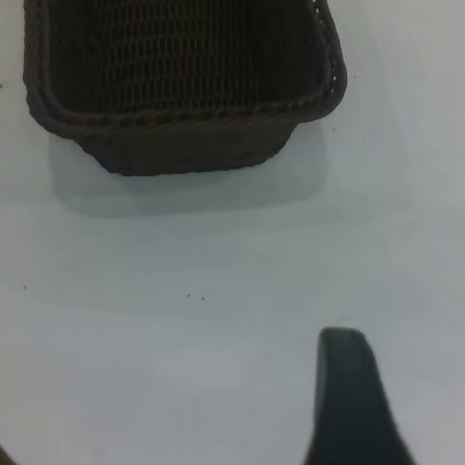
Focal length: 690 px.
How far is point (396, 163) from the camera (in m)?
0.534
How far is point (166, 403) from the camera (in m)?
0.432
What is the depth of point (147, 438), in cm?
42.1
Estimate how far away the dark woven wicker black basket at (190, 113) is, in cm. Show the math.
True size: about 19.7 cm
Edge pixels: (24, 50), (341, 50)
Apparent size = 341 - 24 = 317 px
Depth = focal length * true size / apparent size = 690 * 19.7 / 317 = 42.9 cm
